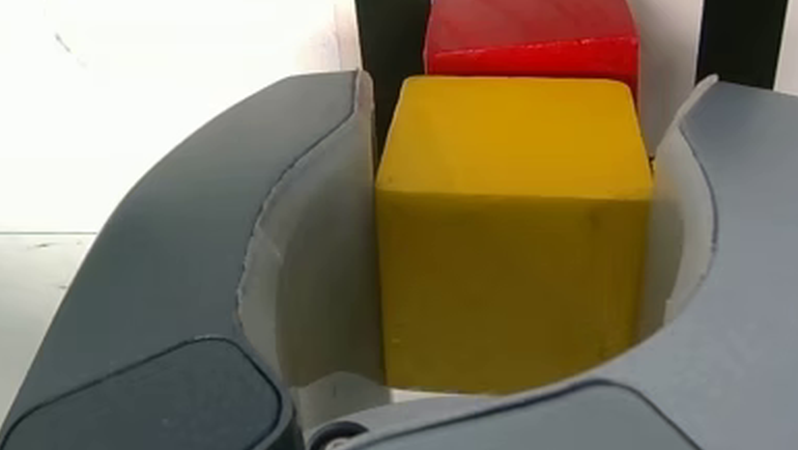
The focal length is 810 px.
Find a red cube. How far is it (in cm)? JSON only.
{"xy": [535, 27], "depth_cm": 15.8}
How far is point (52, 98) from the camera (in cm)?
21.6
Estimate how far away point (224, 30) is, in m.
0.199
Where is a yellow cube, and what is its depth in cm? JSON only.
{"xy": [519, 227], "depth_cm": 11.9}
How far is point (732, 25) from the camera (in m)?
0.183
